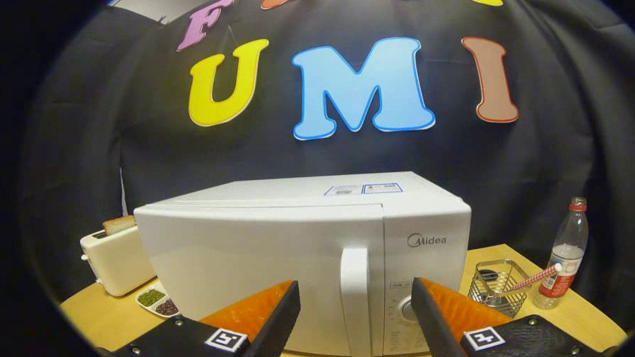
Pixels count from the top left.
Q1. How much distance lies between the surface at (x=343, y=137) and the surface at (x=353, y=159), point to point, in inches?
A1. Best guess: 2.7 in.

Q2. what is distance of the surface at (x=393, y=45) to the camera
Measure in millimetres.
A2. 491 mm, roughly.

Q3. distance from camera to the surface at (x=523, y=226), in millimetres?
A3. 430 mm, roughly.

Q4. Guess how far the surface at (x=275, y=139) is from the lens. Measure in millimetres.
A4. I'd say 608 mm.

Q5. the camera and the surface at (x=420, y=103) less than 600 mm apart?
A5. yes

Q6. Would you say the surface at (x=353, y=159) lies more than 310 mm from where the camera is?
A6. yes

